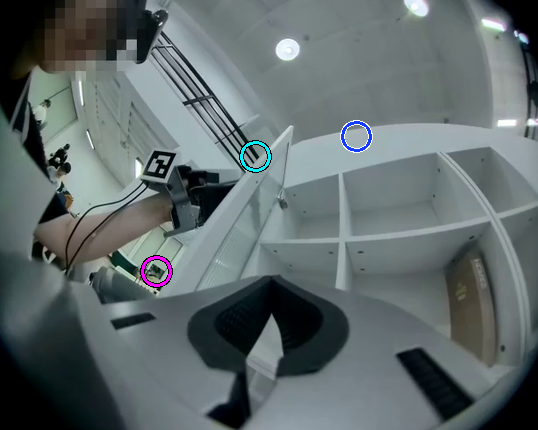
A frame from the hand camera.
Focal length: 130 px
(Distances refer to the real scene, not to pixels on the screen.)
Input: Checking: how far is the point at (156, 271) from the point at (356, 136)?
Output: 7.87 m.
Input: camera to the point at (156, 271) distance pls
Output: 4.76 m.
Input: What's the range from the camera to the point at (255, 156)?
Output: 2.57 m.
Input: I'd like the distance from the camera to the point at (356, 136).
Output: 1.14 m.
